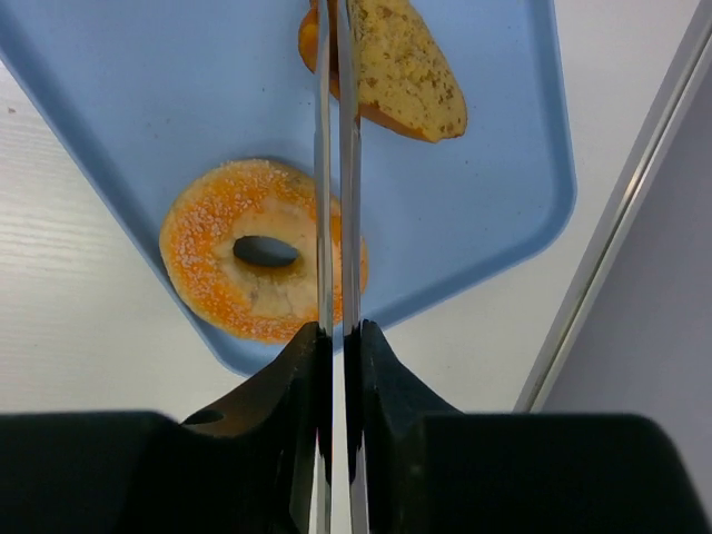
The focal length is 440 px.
Could you check which is nearer to the camera, the surface at column 314, row 27 or the surface at column 532, row 58?
Answer:
The surface at column 314, row 27.
how far between the surface at column 314, row 27 and the surface at column 452, row 112
In cm, please. A rough figure will do. Write numbers in words.
Answer:
Seven centimetres.
What's the z-distance of the surface at column 475, row 211 from the camera (cm)? A rough figure will do. Write numbers in words.
Answer:
Twenty-five centimetres.
Compute the depth of the surface at column 611, row 92 in camera coordinates. In cm, please. A rough figure will do. Write numbers in words.
Answer:
Twenty-four centimetres.
Give me the range from the camera to the surface at column 272, row 19. In cm, please. A rough figure will do. Write numbers in words.
Answer:
Eighteen centimetres.
What is the direct line distance between the surface at column 272, row 19 and the surface at column 475, row 211 (cm)? A rough figure will do. Write numbers in words.
Answer:
Fourteen centimetres.
